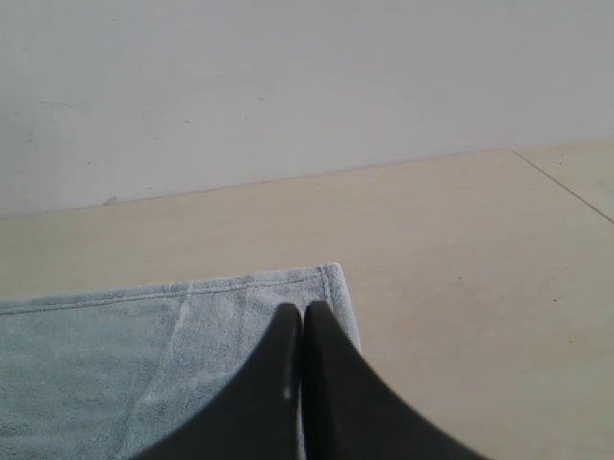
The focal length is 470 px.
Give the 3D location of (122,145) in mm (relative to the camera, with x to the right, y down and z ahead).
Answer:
(-247, -88, 642)

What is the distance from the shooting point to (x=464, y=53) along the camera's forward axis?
622mm

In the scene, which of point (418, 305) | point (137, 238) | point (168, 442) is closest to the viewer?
point (168, 442)

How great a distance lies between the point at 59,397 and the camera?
357 mm

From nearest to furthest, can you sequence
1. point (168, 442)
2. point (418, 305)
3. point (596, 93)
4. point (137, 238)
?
point (168, 442) → point (418, 305) → point (137, 238) → point (596, 93)

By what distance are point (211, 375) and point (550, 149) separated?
0.57m

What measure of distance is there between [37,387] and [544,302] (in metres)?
0.42

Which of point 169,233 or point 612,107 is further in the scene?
point 612,107

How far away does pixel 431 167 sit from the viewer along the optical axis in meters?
0.68

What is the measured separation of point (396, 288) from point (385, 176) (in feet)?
0.84

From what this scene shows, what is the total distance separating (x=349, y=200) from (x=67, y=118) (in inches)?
14.95

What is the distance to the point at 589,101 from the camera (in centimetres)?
67.4

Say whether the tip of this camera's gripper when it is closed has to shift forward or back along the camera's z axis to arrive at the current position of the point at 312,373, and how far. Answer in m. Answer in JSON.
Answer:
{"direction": "back", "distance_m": 0.031}

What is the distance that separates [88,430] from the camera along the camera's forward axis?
0.33 metres

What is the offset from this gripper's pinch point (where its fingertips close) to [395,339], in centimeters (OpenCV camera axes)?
(7.4, 7.3, 26.6)

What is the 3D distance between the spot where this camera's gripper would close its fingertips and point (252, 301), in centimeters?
33.3

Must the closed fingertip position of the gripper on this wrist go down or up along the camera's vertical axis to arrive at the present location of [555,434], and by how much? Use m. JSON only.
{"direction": "down", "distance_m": 0.109}

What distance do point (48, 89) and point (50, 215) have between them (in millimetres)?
178

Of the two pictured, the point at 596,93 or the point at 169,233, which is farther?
the point at 596,93

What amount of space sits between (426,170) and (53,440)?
0.54m

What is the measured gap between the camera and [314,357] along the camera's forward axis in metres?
0.09

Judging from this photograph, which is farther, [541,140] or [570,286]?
[541,140]

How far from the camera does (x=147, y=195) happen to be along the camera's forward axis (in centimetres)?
68.3

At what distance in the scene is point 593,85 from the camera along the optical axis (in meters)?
0.66

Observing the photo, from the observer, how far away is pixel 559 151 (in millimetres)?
679

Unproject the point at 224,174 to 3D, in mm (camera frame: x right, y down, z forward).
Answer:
(-117, -51, 679)

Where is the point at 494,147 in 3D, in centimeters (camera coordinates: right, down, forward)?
(27.8, -9.3, 69.8)
